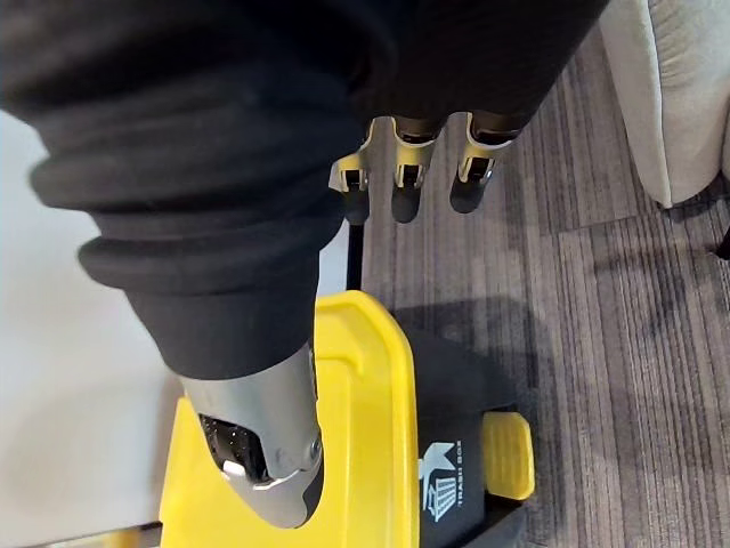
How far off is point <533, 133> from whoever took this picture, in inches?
25.4

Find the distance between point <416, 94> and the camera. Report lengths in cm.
8.2

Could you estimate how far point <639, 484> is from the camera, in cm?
43.9

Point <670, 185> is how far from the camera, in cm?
44.1

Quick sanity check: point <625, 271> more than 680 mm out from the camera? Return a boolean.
False

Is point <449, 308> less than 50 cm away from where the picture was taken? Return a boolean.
False

